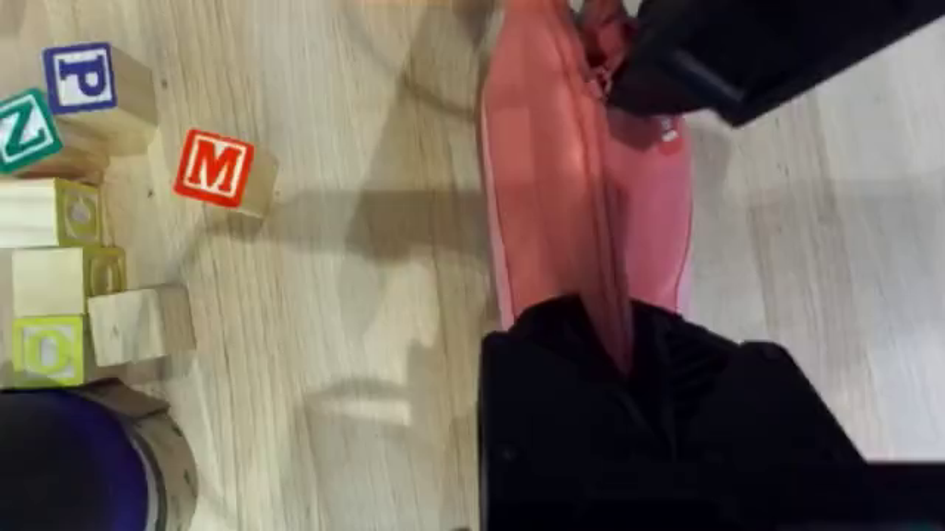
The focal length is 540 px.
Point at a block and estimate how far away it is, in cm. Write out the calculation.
Pixel: (228, 170)
Edge pixels: (218, 204), (236, 140)
Size in pixels = sqrt((236 - 218)^2 + (204 - 140)^2) = 66 px
True size ≈ 2.9 cm
Depth = focal length * true size / size in pixels = 540 * 2.9 / 66 = 23.7 cm
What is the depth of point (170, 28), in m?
0.26
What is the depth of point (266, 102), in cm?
26.2
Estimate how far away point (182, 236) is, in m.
0.26
